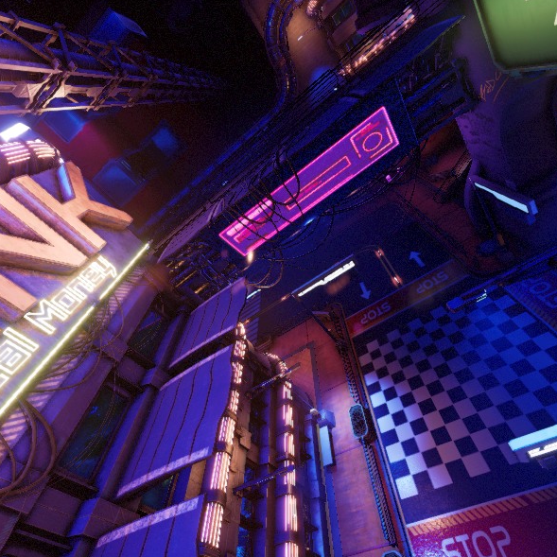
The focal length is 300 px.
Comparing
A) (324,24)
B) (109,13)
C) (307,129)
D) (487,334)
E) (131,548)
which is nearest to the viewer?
(131,548)

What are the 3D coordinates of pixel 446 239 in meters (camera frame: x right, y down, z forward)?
(15.03, -3.42, 26.92)

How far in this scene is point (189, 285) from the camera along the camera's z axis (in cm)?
2425

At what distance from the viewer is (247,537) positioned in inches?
508

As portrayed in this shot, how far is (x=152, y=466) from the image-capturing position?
28.7ft

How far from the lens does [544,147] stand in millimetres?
17782

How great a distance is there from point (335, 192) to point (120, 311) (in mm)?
14116

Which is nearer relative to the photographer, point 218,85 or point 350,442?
point 350,442

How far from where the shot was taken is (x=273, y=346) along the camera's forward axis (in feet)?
106

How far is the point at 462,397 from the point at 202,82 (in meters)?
38.2

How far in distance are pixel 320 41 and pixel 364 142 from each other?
3355 centimetres

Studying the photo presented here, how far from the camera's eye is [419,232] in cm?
3076

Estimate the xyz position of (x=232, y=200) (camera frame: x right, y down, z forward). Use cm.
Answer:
(-227, -385, 1504)

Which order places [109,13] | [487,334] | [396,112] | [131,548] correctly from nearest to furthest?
[131,548]
[396,112]
[487,334]
[109,13]

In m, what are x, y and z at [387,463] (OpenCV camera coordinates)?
(6.27, 10.70, 17.11)

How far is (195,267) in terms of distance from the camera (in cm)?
2266

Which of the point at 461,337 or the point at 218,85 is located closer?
the point at 461,337

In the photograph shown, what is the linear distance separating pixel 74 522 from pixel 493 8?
22305 mm

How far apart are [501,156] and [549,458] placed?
17.2 metres

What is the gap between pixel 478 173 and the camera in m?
21.8

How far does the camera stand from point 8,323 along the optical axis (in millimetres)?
8488

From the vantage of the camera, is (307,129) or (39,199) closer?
(39,199)

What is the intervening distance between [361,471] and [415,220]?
25.2 metres
